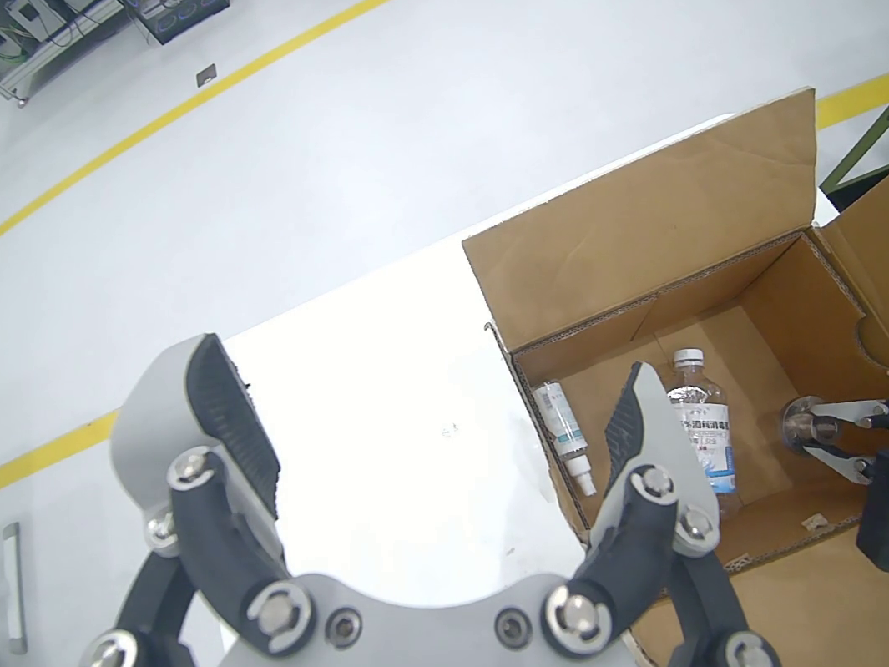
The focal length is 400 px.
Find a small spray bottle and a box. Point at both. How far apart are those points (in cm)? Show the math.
Small spray bottle: pixel (553, 408), depth ≈ 47.6 cm
Box: pixel (694, 243), depth ≈ 34.9 cm
Gap across the image ≈ 18.8 cm
Depth gap = 47.6 − 34.9 = 12.7 cm
Total distance = √(gap across the image² + depth gap²) = √(18.8² + 12.7²) = 22.7 cm
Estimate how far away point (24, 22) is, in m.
2.04
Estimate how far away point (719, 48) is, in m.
1.28
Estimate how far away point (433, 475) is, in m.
0.53
